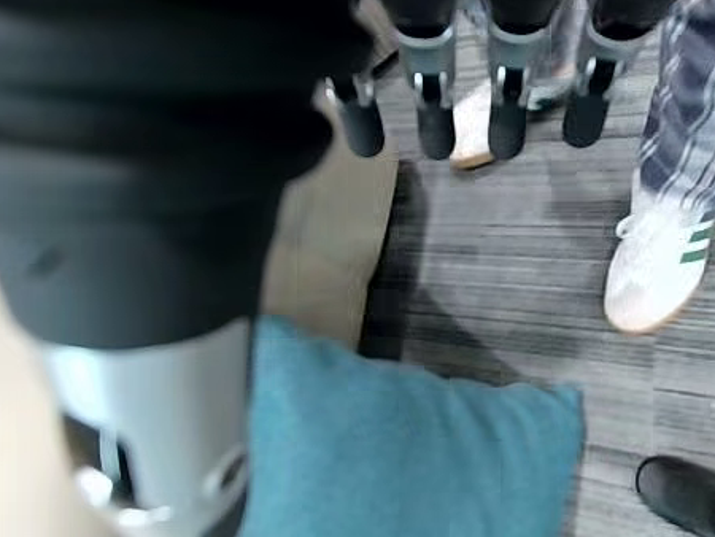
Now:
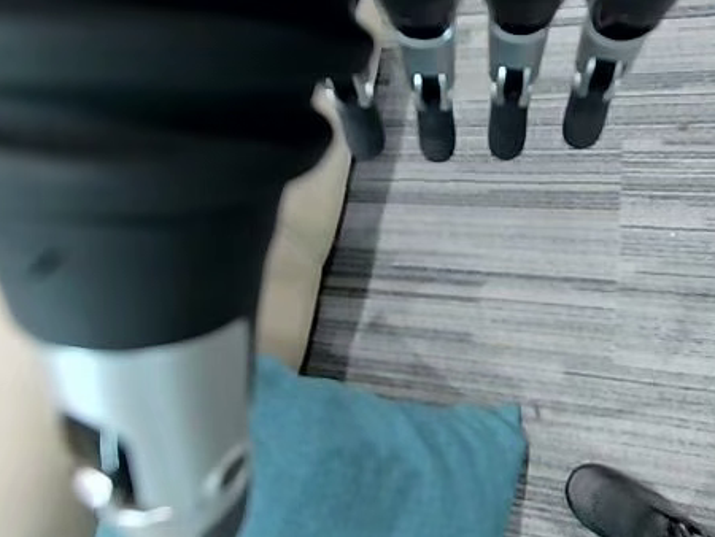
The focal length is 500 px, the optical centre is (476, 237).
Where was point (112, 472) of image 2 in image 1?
on the gripper
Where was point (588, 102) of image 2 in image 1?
on the gripper
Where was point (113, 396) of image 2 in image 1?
on the gripper
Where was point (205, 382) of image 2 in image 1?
on the gripper
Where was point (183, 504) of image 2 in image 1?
on the gripper
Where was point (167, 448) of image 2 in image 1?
on the gripper
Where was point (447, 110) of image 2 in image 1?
on the gripper
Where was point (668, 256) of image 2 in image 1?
[708, 432]
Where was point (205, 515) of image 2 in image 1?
on the gripper
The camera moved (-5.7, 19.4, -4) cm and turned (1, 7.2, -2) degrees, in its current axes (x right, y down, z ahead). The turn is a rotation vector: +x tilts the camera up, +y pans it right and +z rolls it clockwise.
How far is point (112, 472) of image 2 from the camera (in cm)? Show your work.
Same point in image 1: it moves with the camera, so can't triangulate
Depth ≈ 6.5 cm
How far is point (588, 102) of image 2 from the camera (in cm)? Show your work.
Same point in image 1: it moves with the camera, so can't triangulate
Depth ≈ 15.2 cm
